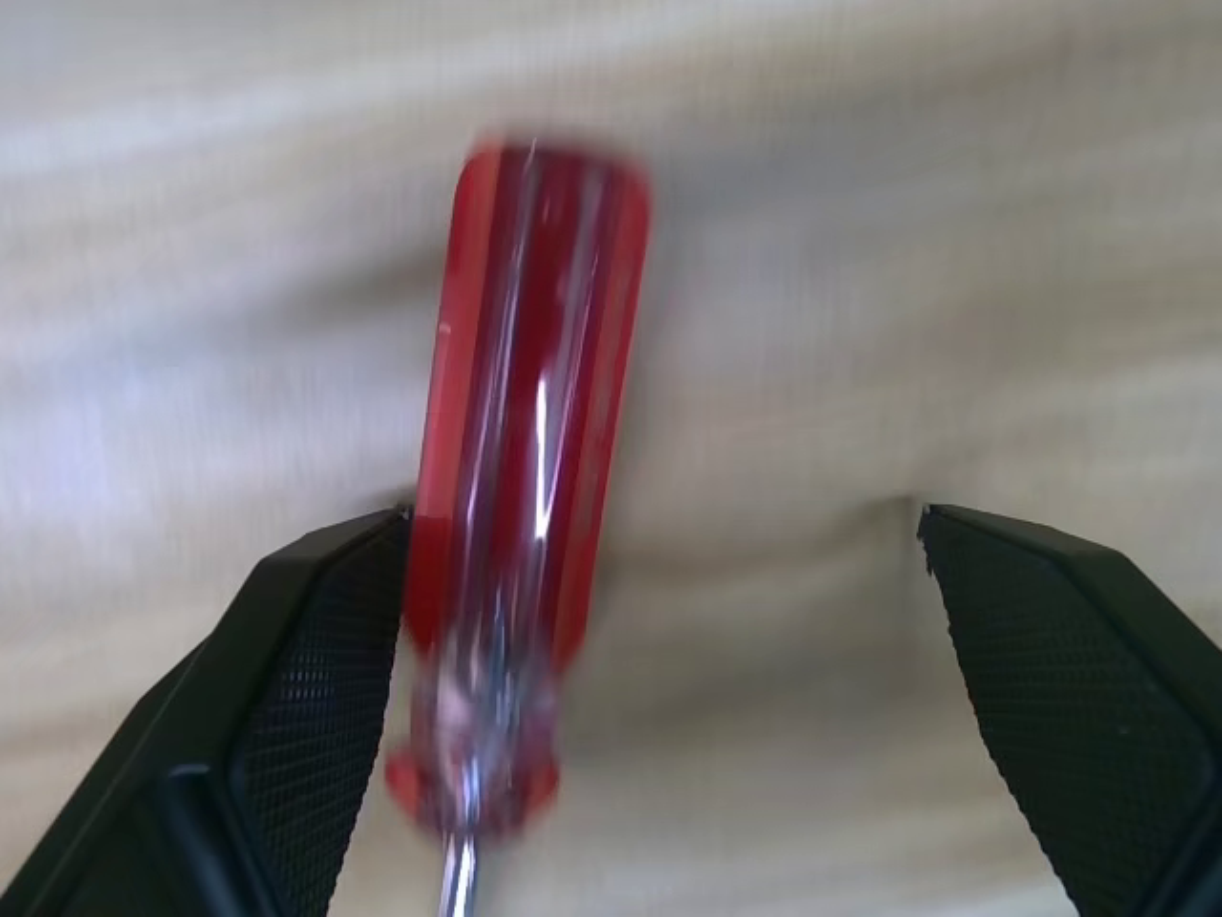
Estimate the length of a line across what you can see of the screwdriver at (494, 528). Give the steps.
Actual size ≈ 2.3 cm
Endpoints: (415, 518), (597, 542)
Size in the image = √((597 − 415)² + (542 − 518)²) = 184 px
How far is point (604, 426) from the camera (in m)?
0.09
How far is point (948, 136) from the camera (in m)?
0.10
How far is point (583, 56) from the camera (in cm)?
9.2
